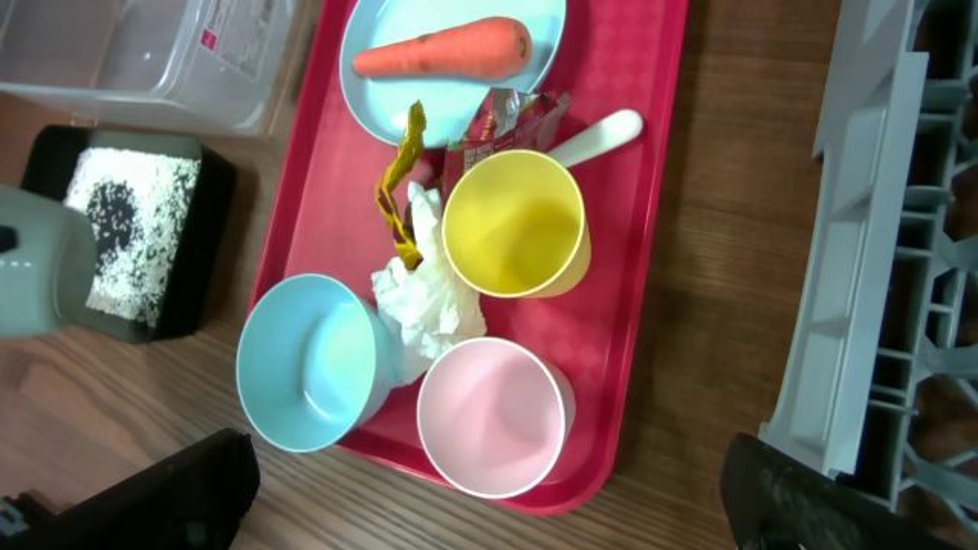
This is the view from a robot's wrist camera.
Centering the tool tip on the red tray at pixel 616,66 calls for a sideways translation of 0.087 m to the right.
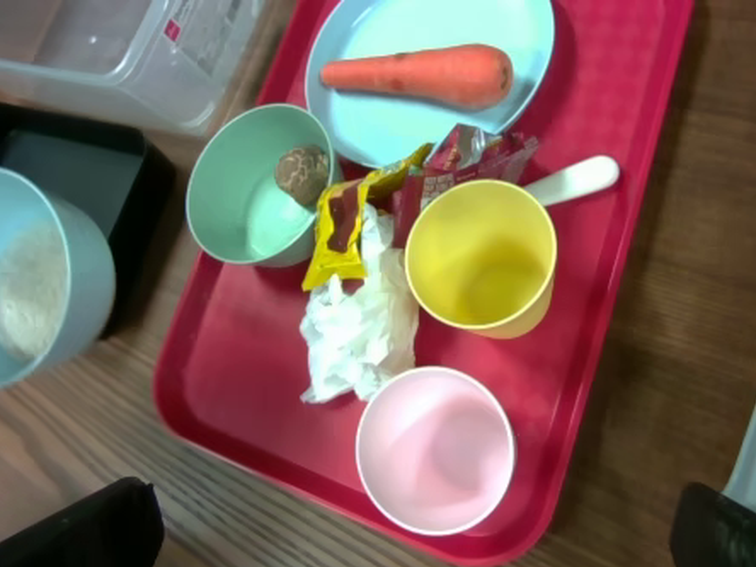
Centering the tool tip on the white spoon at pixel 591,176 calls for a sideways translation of 0.110 m to the right.
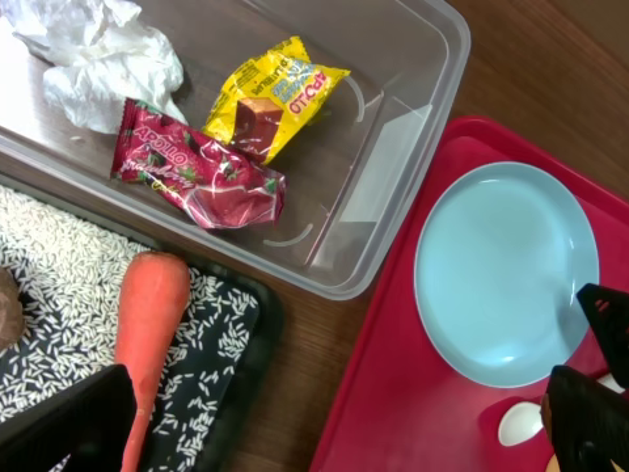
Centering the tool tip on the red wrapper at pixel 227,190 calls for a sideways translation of 0.070 m to the left.
